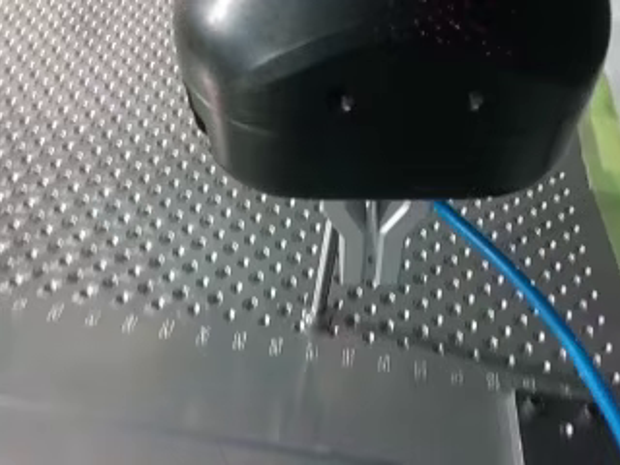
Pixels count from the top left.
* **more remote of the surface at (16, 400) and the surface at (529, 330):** The surface at (529, 330).
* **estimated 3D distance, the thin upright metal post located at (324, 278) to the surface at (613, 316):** 19 centimeters.
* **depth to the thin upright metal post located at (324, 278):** 31 centimeters.
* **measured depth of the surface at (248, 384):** 30 centimeters.
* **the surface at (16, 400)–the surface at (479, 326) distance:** 25 centimeters.
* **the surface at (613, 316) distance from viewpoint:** 36 centimeters.
